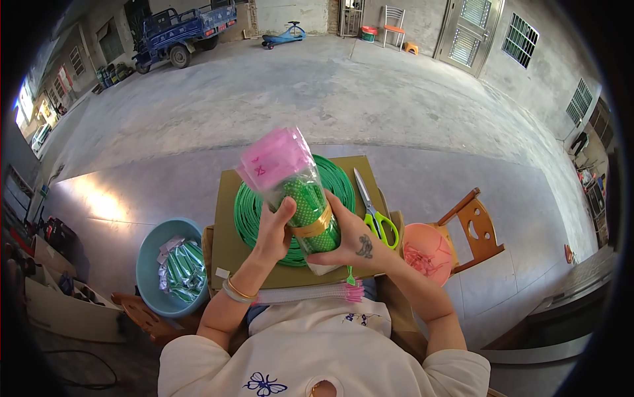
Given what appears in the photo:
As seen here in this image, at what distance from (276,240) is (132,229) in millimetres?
1403

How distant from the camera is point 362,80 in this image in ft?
6.091

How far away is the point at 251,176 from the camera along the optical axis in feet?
0.725

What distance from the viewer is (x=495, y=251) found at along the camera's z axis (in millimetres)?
430

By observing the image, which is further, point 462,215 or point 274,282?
point 462,215

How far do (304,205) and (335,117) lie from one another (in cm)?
145.0

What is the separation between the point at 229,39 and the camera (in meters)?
2.643

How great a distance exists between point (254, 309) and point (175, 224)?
1.563 feet

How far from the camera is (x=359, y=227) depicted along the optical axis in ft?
0.909

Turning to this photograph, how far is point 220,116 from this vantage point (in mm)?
1551

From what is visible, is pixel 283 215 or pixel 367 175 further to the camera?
pixel 367 175

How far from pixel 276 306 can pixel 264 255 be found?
0.208 meters

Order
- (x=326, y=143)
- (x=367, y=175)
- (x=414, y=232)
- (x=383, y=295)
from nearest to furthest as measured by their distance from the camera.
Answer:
(x=383, y=295), (x=367, y=175), (x=414, y=232), (x=326, y=143)

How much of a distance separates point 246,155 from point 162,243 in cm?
66.8

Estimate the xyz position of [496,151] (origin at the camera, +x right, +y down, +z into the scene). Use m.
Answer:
(1.944, -0.504, 1.413)

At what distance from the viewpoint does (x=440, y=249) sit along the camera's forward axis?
611 mm

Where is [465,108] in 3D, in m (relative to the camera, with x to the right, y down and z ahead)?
(1.876, -1.109, 1.765)

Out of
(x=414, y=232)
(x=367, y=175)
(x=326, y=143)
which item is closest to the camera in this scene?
(x=367, y=175)

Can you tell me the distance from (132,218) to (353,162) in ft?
4.804

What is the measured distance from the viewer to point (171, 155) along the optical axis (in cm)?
129.9

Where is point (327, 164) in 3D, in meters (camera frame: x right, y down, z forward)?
(0.040, -0.090, 0.512)

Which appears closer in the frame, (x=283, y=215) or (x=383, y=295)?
(x=283, y=215)

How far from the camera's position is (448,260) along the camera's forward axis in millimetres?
570
